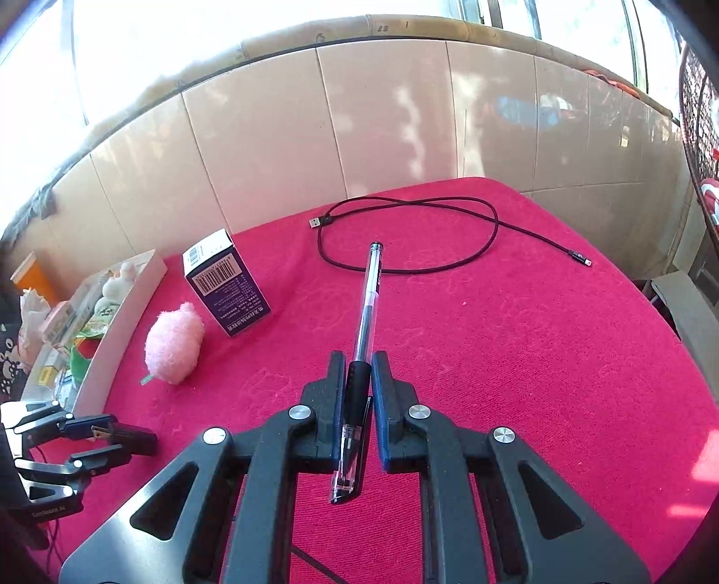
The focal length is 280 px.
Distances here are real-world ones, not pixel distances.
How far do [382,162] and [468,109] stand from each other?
17.7 centimetres

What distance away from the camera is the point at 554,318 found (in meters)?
0.188

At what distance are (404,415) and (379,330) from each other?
0.463 ft

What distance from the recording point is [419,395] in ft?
0.569

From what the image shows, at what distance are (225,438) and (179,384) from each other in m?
0.199

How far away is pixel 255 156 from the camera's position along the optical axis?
1.135 ft

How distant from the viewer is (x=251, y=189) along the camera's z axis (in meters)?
0.375

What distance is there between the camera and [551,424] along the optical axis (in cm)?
13.1

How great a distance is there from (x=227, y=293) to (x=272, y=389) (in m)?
0.091

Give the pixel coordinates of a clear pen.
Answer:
[366, 324]

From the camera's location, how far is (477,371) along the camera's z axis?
0.176 metres

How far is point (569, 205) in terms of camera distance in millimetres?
510

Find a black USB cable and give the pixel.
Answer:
(425, 270)

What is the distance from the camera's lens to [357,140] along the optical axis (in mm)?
363

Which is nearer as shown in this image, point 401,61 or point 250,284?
point 250,284

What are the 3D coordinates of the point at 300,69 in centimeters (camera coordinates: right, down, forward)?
(-7.5, -30.4, 27.8)

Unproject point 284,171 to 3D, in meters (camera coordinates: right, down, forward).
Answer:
(-0.105, -0.180, 0.370)

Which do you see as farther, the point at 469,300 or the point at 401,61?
the point at 401,61

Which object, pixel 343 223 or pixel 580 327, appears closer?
pixel 580 327
